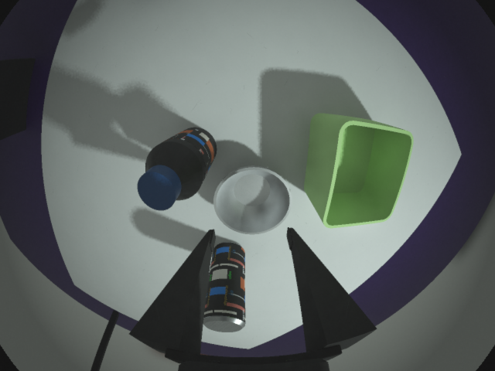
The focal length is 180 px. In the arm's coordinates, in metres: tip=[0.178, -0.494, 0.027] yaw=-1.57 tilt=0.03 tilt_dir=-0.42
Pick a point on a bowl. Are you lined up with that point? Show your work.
Bowl: pixel (252, 200)
Where the gripper would land: (249, 191)
Gap right in the image ~ 0.004 m
Gap up in the image ~ -0.014 m
Image right, in the arm's axes = (cos(yaw), sin(yaw)) = (cos(-1.57), sin(-1.57)) = (0.001, -1.000)
Image up, in the arm's axes = (-sin(yaw), cos(yaw)) = (1.000, 0.001)
Move = gap right * image right + gap up * image up = 0.004 * (0.001, -1.000) + (-0.014) * (1.000, 0.001) = (-0.014, -0.004) m
New position = tip + move = (0.178, -0.494) + (-0.014, -0.004) = (0.164, -0.498) m
Length of the move = sqrt((-0.014)**2 + (-0.004)**2) = 0.015 m
Lined up (within 0.02 m)? 0.015 < 0.02, so yes
